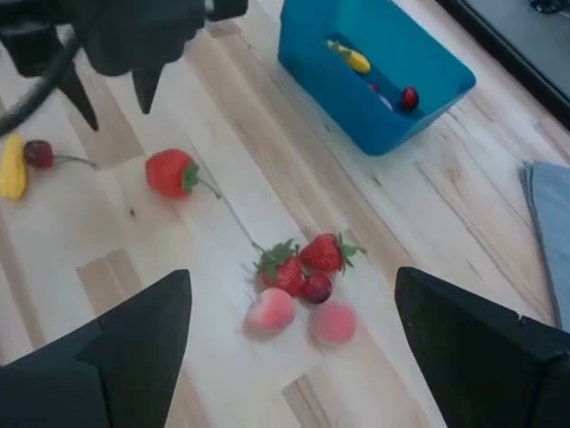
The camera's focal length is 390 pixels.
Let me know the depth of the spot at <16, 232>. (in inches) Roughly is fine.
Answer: 11
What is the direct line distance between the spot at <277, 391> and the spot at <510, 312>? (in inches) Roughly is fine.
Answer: 9
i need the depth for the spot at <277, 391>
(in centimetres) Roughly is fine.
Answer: 28
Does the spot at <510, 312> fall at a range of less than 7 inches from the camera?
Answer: yes
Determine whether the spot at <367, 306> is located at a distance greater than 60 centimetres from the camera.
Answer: no
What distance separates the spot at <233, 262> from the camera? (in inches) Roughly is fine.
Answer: 12
